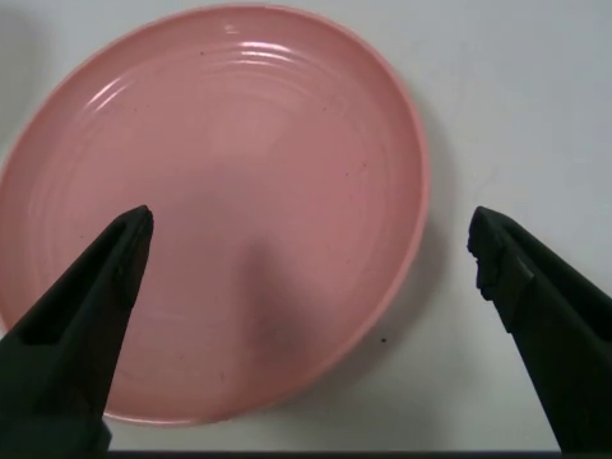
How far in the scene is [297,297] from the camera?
140 mm

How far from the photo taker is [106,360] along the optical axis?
8.9cm

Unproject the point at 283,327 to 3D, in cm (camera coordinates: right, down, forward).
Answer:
(-0.8, 3.2, 13.7)

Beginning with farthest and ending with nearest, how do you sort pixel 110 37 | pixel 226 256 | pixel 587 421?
pixel 110 37, pixel 226 256, pixel 587 421

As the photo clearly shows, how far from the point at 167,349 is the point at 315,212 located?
7.1 cm

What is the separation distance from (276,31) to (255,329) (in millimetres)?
116

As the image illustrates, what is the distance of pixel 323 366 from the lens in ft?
0.386

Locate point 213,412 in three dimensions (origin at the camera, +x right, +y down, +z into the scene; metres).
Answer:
(-0.028, 0.054, 0.122)

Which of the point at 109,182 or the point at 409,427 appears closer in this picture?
the point at 409,427

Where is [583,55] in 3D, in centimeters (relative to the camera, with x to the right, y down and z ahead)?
(10.0, -6.3, 15.7)

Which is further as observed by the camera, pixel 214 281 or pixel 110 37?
pixel 110 37

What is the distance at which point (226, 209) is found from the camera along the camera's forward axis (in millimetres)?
162

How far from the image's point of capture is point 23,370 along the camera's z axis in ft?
0.222

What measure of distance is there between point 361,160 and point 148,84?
0.104 m

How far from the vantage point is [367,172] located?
144mm

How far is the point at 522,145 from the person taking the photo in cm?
14.8

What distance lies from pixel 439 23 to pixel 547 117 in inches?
2.32

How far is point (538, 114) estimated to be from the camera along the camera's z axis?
151mm

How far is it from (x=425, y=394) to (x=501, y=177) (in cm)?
7.6

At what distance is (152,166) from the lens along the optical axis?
0.569ft

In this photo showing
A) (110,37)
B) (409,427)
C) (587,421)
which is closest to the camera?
(587,421)

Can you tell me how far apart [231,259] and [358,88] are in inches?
3.03
